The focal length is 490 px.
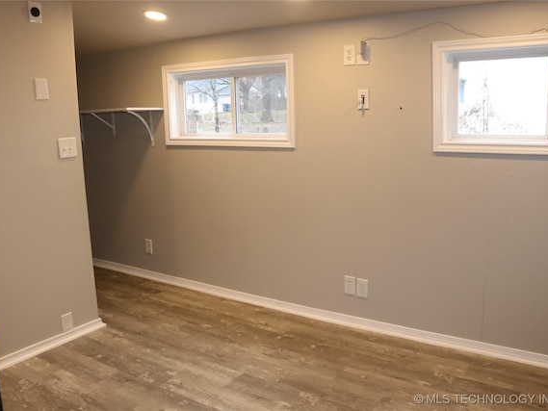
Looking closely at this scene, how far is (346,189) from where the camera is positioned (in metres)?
3.20

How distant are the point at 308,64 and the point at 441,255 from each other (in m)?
1.49

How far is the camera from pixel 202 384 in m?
2.61

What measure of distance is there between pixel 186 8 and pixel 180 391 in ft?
6.95

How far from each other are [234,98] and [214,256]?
1.26 meters

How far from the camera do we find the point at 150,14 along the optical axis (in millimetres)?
2988

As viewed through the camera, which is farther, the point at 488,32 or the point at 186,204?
the point at 186,204

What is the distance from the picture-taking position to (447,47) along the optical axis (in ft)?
8.99

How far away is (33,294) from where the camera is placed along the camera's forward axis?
294 centimetres

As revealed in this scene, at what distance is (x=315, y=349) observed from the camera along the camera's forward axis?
2977 mm

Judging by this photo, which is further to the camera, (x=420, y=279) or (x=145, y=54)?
(x=145, y=54)

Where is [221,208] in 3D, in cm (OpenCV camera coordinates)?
(-41, 2, 384)

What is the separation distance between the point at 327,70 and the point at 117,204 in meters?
2.44

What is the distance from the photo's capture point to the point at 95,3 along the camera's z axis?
9.00 ft

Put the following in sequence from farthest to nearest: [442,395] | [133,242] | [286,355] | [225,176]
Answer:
1. [133,242]
2. [225,176]
3. [286,355]
4. [442,395]

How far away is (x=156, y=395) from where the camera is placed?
2522mm

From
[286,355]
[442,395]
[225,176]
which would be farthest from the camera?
[225,176]

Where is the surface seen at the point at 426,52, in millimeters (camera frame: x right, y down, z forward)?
(879, -885, 2814)

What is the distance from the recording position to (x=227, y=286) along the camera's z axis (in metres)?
3.93

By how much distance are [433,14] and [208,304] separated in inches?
99.3

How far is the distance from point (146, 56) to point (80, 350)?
2.34 meters

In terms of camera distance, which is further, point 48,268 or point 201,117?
point 201,117

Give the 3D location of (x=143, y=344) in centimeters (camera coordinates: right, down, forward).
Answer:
(-82, 88, 311)
